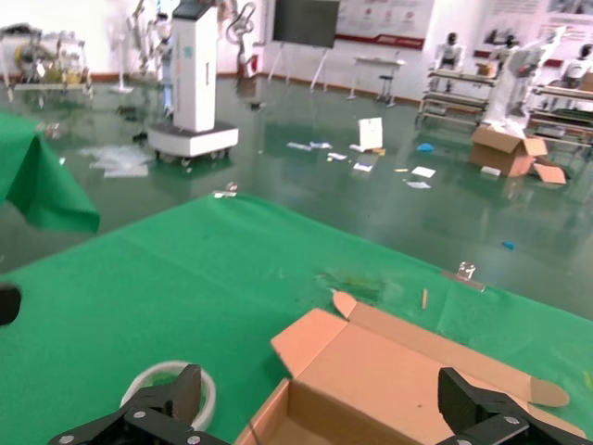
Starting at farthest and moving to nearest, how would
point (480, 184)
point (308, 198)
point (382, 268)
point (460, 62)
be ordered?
point (460, 62)
point (480, 184)
point (308, 198)
point (382, 268)

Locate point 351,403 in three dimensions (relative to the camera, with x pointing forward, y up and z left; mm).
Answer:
(338, -168, -50)

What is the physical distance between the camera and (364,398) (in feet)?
1.161

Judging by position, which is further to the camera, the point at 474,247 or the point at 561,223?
the point at 561,223

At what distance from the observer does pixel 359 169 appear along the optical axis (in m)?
3.557

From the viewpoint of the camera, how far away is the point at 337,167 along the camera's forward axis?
3.531 meters

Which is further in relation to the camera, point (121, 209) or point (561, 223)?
point (561, 223)

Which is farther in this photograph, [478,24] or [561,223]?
[478,24]

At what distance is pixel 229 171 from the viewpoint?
3057 mm

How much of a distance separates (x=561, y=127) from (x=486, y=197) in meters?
3.479

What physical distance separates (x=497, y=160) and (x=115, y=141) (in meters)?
3.796

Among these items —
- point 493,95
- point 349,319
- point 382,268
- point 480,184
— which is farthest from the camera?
point 493,95

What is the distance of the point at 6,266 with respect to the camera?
1.643m

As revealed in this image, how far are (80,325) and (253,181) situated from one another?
2.561 m

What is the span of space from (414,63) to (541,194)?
4373 millimetres

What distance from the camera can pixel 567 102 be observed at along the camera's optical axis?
5682 millimetres

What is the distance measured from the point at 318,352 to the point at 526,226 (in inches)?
120.25

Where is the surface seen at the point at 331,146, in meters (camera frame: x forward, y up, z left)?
(4.130, 0.894, -0.371)

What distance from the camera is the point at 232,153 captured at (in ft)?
11.522

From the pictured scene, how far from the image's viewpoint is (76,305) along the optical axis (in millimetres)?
476

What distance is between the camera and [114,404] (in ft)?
1.185

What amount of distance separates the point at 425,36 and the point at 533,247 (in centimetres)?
559.8

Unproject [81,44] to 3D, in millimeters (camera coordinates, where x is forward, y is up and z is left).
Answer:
(4619, 2326, 2799)
